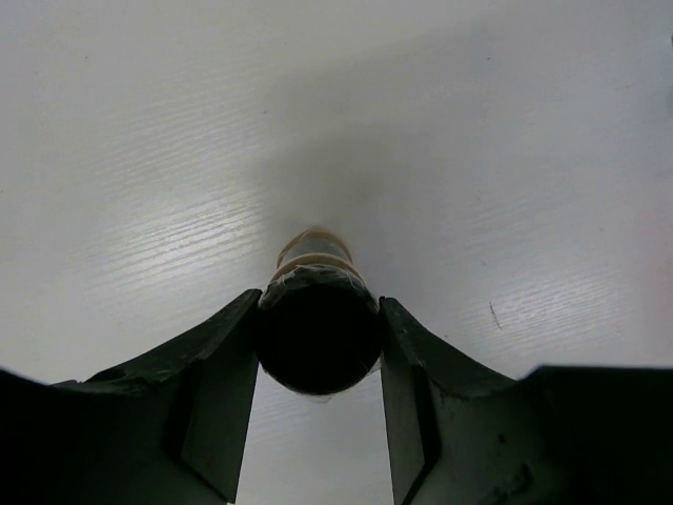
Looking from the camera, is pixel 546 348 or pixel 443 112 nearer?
pixel 443 112

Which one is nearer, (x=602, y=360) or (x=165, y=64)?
(x=165, y=64)

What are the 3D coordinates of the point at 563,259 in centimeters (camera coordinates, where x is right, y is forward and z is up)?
(13.2, 23.8, -0.2)

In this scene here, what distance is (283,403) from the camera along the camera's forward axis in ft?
0.80

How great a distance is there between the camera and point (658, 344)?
0.837ft

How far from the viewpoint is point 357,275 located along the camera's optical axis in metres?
0.14

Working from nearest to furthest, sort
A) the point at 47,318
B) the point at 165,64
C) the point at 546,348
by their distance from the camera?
the point at 165,64 → the point at 47,318 → the point at 546,348

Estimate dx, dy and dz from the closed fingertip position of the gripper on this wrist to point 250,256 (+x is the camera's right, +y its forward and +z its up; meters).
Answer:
(-0.040, 0.075, 0.017)

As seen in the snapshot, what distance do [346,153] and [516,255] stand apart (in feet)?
0.37

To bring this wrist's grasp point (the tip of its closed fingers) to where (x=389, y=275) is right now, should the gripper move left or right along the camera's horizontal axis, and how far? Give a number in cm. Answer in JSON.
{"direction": "right", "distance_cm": 3.6}

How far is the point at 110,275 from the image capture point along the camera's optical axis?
0.22 m

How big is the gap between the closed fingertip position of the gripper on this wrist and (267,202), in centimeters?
8.8

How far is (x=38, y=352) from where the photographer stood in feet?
0.74

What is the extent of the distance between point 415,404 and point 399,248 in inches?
6.19

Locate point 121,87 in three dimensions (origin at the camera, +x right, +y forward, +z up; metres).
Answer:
(-0.106, 0.202, 0.083)

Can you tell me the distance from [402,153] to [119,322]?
179 millimetres

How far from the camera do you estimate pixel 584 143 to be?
0.23m

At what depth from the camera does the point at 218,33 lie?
0.20 m

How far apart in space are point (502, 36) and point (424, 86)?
4.7 centimetres

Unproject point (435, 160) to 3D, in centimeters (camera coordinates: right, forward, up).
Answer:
(5.3, 22.1, 5.1)

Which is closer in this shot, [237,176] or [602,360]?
[237,176]

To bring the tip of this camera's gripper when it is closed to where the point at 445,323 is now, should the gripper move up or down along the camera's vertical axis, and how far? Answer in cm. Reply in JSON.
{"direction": "down", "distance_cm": 2.3}

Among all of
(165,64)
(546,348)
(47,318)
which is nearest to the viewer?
(165,64)

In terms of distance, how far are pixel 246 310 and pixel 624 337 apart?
244mm

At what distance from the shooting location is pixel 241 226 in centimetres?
22.0

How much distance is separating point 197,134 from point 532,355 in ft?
0.75

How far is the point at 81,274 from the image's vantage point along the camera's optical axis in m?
0.22
